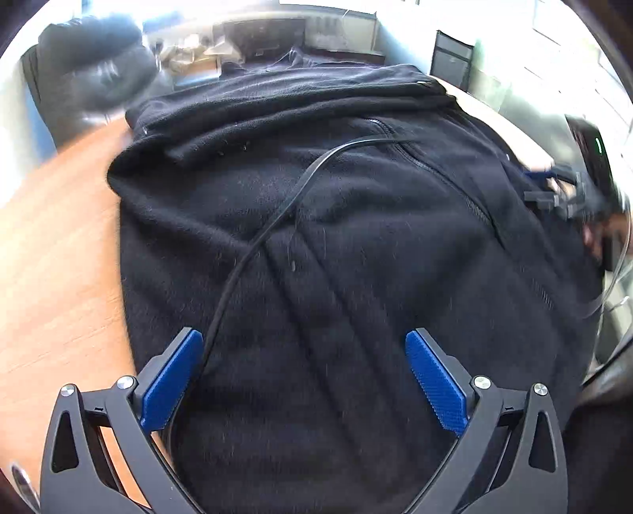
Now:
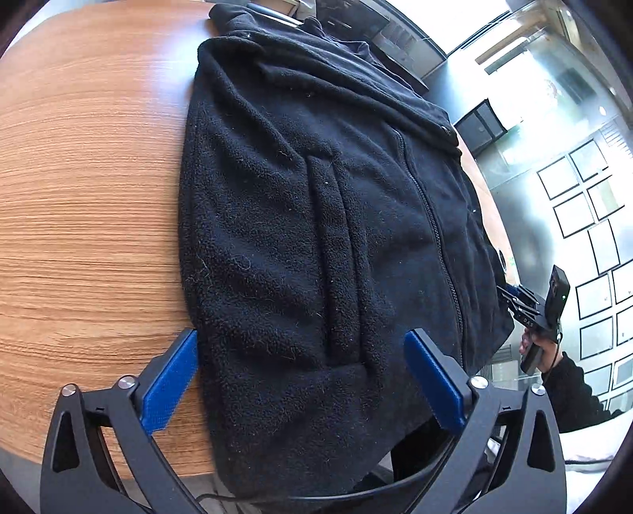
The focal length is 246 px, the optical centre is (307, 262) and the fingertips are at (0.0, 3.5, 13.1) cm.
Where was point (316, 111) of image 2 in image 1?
[259, 160]
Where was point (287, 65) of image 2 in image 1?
[201, 132]
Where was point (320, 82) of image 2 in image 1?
[245, 125]
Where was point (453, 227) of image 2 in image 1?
[498, 195]
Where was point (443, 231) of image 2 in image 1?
[490, 208]
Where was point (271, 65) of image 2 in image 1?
[182, 145]
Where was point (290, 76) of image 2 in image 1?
[205, 144]
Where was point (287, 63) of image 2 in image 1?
[201, 130]
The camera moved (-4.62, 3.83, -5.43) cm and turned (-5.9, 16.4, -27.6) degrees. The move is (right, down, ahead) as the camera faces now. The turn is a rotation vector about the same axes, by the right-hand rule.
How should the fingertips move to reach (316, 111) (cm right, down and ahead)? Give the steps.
In image 1: (259, 160)
Lens distortion: noticeable, but triangulation still works here
With the camera's turn undone = (259, 160) rotated by (5.9, -16.4, 27.6) degrees = (247, 91)
Parallax in x = 247 − 316 = -69 px
Pixels from centre = 247 − 307 = -60 px
Depth = (focal length × move right − pixels from centre × move ahead) ÷ parallax = (246 × (-4.62) − (-60) × (-5.43)) ÷ (-69) = (-1136.52 − 325.8) ÷ (-69) = -1462.32 ÷ (-69) = 21.2 cm
Right of the camera ≈ 0.9 cm
Down from the camera ≈ -15.1 cm
From the fingertips = (right, down, depth) − fingertips = (0.9, -15.1, 21.2) − (0.0, 3.5, 13.1) = (0.9, -18.6, 8.1) cm
If I closed now, would that point be between the fingertips? no
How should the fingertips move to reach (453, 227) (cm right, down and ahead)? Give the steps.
In image 1: (498, 195)
Lens distortion: too large to triangulate
Depth by eye ≈ 27.2 cm
Right of the camera ≈ 18.6 cm
Down from the camera ≈ -4.5 cm
From the fingertips = (right, down, depth) − fingertips = (18.6, -4.5, 27.2) − (0.0, 3.5, 13.1) = (18.6, -8.0, 14.1) cm
If I closed now, would that point be between the fingertips? no
